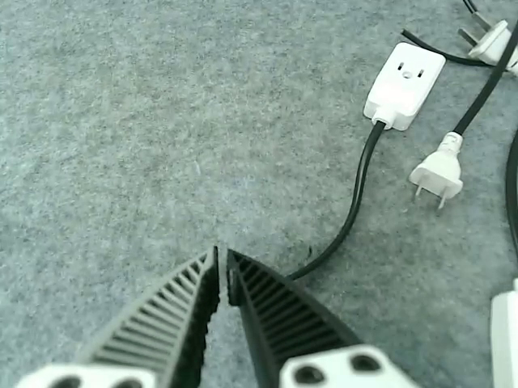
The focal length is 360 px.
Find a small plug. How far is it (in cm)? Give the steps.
Location: (438, 175)
Edges: (428, 156), (461, 187)
Size in the image = √((461 − 428)² + (187 − 156)²) = 45 px
True size ≈ 2.2 cm
Distance from the camera = focal length × true size / size in the image = 360 × 2.2 / 45 = 17.6 cm
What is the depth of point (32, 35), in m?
0.274
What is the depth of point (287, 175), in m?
0.208
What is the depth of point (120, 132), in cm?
22.9
